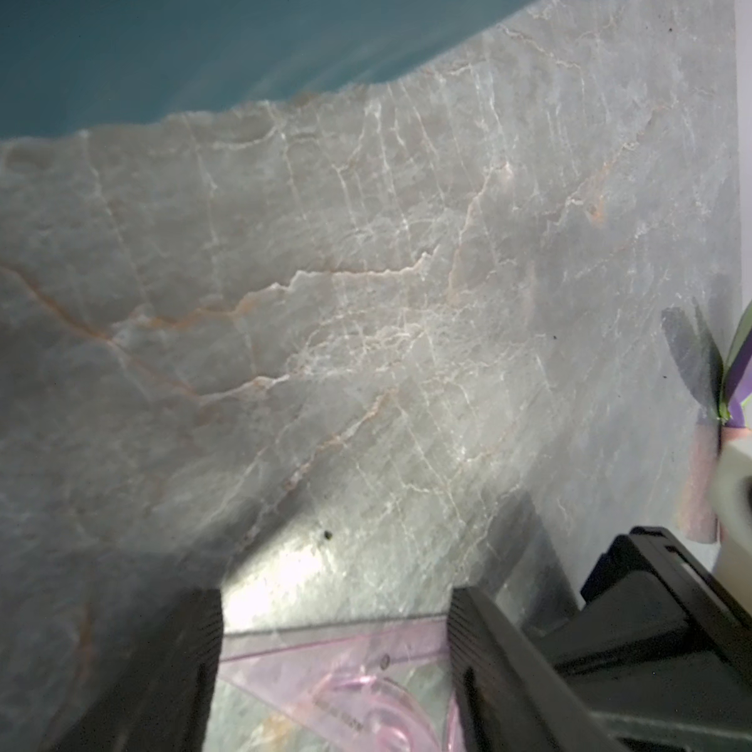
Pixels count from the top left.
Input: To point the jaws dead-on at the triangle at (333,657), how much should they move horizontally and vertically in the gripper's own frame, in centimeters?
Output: 0.2 centimetres to the right / 3.5 centimetres down
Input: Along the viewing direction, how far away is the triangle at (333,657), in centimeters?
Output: about 12.1 centimetres
